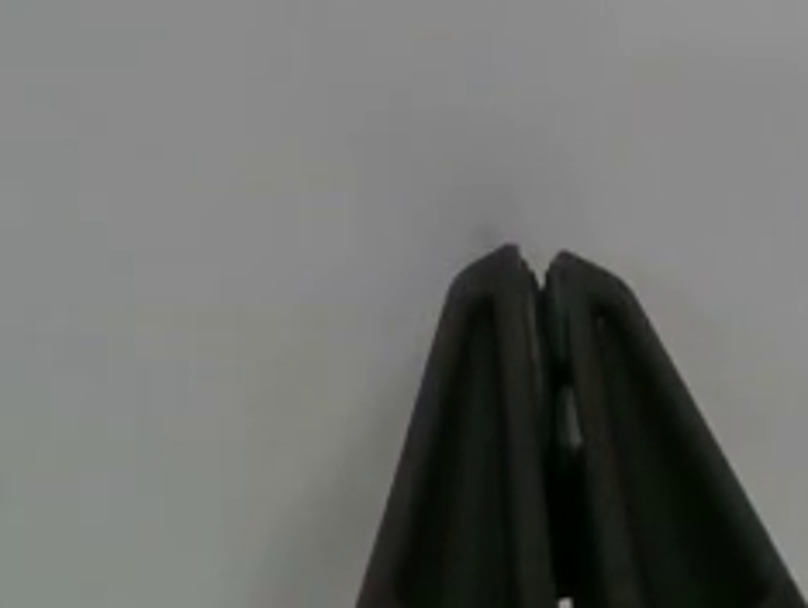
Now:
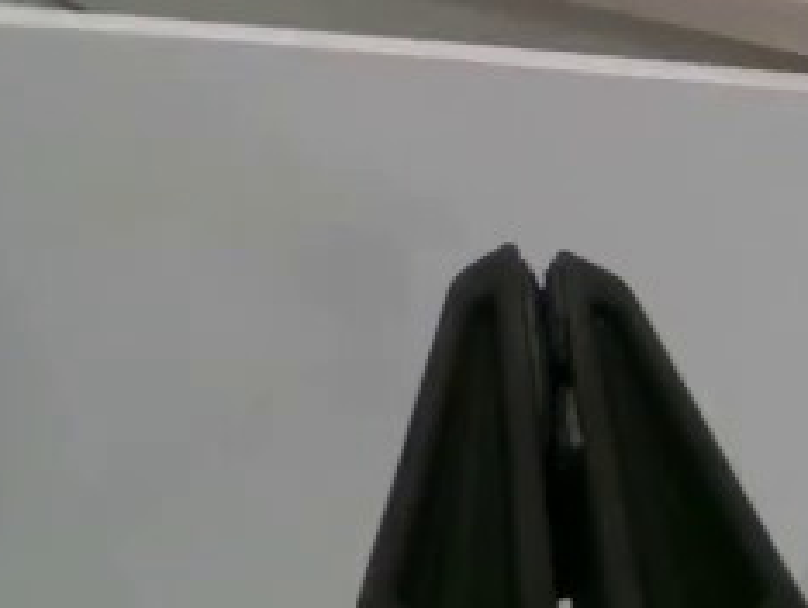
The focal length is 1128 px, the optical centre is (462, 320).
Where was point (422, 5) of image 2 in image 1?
out of view
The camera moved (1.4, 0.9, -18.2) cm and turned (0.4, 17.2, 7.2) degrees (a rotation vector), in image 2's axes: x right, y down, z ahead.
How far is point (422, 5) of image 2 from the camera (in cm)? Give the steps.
In image 1: out of view, so can't triangulate
Depth ≈ 41.2 cm
